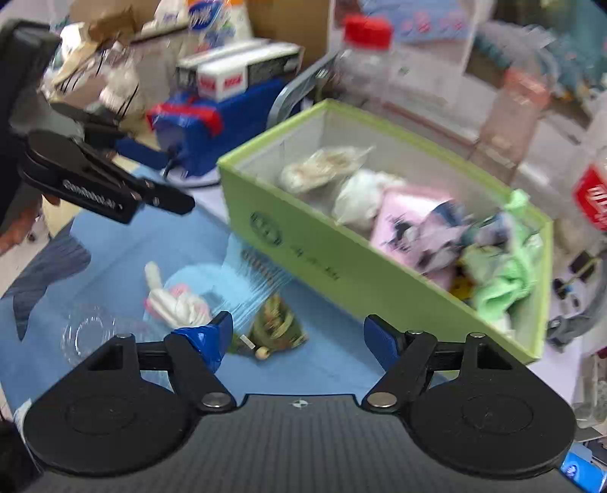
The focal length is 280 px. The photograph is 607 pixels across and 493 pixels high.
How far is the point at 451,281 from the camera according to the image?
0.626 feet

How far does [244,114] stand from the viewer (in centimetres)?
32.2

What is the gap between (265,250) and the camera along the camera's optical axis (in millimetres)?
249

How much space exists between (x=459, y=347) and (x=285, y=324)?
0.497 feet

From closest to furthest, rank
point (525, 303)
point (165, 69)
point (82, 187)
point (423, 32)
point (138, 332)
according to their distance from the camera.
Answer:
point (82, 187), point (525, 303), point (138, 332), point (423, 32), point (165, 69)

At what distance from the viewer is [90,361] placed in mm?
61

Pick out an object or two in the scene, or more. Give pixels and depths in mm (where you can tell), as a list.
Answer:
- patterned scrunchie [466, 231]: 181 mm
- green box [299, 246]: 211 mm
- clear glass dish [91, 333]
- green woven pouch [277, 330]: 210 mm
- green cloth [500, 280]: 167 mm

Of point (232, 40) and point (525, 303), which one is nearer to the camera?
point (525, 303)

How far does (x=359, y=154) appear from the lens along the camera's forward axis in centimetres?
24.6

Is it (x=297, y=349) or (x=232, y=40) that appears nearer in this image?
(x=297, y=349)

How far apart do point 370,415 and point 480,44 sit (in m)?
0.38

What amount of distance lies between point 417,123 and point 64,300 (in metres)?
0.47

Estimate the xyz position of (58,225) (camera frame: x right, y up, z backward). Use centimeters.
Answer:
(-36.3, 3.6, -30.8)

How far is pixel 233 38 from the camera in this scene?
1.215 feet

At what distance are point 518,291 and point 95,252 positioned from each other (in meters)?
0.43

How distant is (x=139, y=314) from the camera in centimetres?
23.8

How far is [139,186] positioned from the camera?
165mm

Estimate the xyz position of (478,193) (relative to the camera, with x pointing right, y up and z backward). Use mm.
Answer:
(164, 51, -220)
